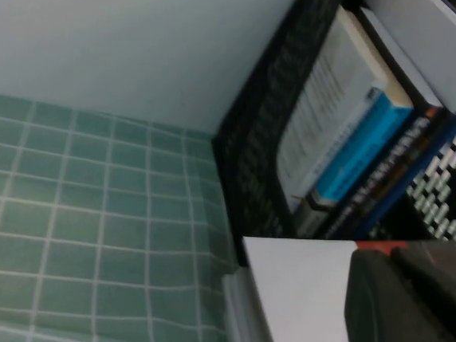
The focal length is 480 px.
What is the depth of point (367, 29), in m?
0.480
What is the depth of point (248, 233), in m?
0.516
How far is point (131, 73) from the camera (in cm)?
59.6
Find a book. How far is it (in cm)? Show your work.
Pixel: (347, 76)
Endpoints: (289, 209), (365, 41)
Size in the image = sqrt((365 - 289)**2 + (209 - 41)**2) = 184 px
True size ~ 16.4 cm
Depth = focal length * true size / size in the image = 480 * 16.4 / 184 = 42.8 cm
